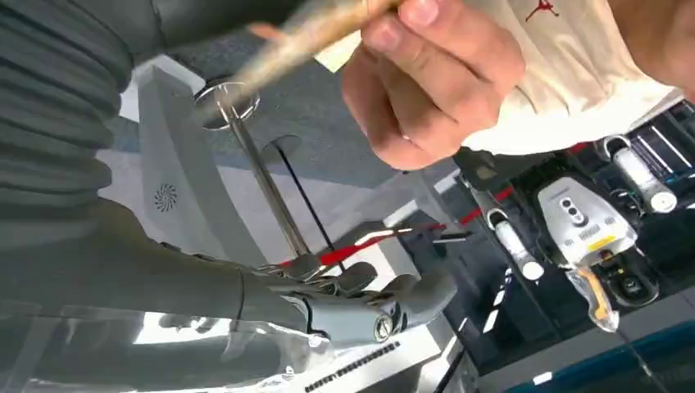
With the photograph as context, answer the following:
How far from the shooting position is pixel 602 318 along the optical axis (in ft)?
4.965

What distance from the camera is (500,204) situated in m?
1.755

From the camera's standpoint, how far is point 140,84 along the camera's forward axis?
4.195ft

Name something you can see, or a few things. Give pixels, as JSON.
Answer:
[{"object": "card", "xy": [315, 28]}]
